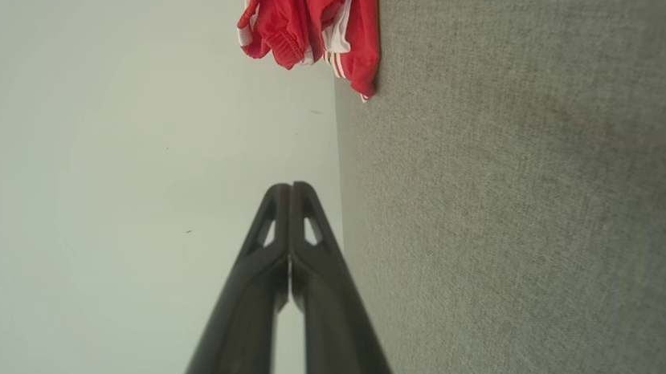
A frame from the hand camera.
Is the spot at x=28, y=276 set back farther from the camera than the spot at x=222, y=52? Return a boolean. Answer: True
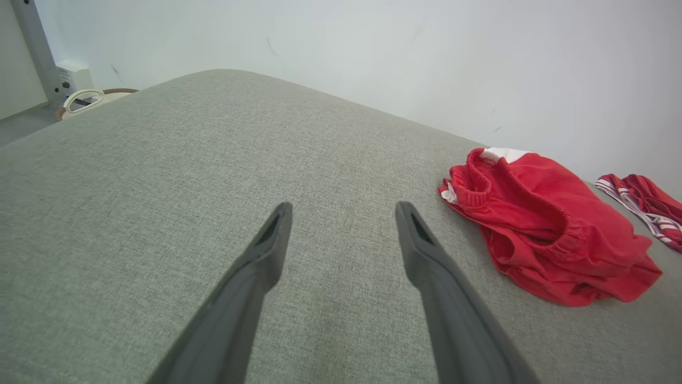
Is the spot at x=189, y=36 set back farther from the camera than the spot at x=102, y=369? Return a boolean. Answer: True
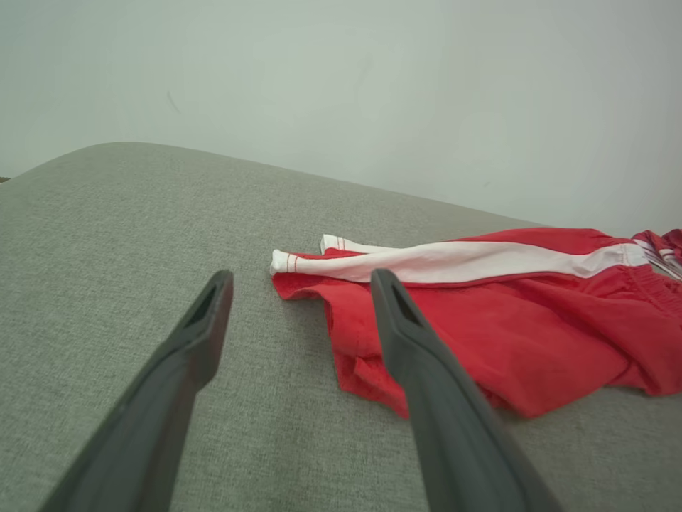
Is the spot at x=102, y=358 set back farther from the camera than the spot at x=226, y=226? Return a boolean. Answer: False
